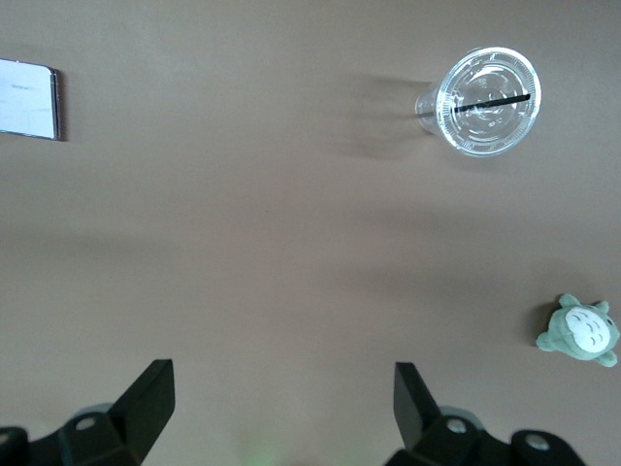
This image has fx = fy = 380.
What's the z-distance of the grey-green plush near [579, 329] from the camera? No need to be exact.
52 centimeters

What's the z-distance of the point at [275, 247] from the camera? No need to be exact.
54 centimeters

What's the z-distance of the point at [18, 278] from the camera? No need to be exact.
54 centimeters

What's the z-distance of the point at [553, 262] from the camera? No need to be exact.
55 centimeters

